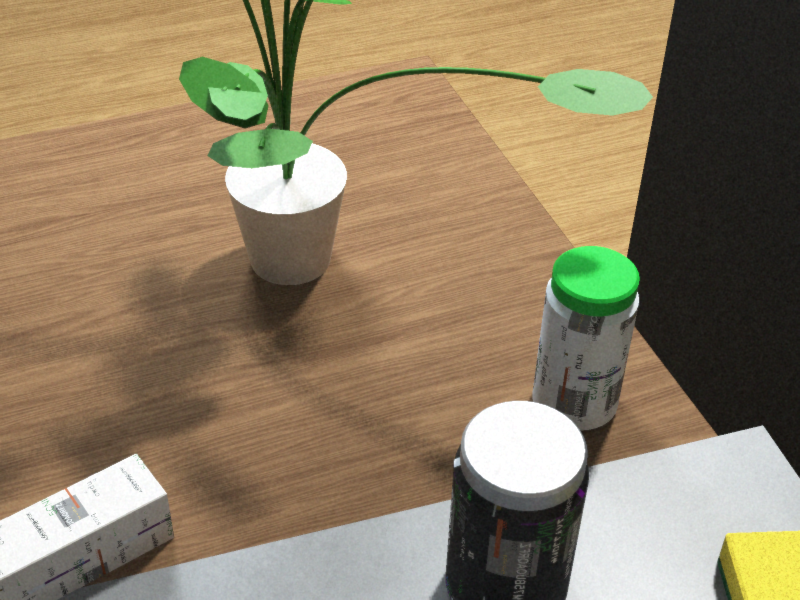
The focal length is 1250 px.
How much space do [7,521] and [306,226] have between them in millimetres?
304

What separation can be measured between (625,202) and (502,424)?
1.476 m

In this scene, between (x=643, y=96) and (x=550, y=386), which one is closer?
(x=643, y=96)

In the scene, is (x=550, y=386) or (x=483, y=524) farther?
(x=550, y=386)

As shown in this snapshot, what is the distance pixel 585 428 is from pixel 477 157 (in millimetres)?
326

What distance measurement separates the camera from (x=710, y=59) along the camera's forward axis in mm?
1273

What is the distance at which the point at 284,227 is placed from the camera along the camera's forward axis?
0.918 m

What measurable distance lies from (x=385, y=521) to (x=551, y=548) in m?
0.149

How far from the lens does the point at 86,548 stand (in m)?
0.747

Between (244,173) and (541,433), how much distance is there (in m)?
0.360

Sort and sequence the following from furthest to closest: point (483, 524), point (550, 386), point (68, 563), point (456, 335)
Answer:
1. point (456, 335)
2. point (550, 386)
3. point (68, 563)
4. point (483, 524)

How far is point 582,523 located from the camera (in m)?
0.808

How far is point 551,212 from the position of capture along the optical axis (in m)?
2.091

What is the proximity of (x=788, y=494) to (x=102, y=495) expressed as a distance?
0.442 meters

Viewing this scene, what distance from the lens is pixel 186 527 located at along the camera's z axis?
80.1 cm

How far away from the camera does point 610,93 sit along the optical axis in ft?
2.568

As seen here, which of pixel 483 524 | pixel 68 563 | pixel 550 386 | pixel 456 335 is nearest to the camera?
pixel 483 524

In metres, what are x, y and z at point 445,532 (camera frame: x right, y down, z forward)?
(0.029, 0.148, 0.800)

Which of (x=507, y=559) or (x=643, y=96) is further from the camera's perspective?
(x=643, y=96)

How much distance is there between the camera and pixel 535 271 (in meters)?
0.989

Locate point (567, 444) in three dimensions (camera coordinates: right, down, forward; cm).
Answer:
(9.1, 7.9, 68.3)

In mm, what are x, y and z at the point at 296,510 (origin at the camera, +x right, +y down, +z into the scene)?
(-67, 136, 813)

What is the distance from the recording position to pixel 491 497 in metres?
0.667
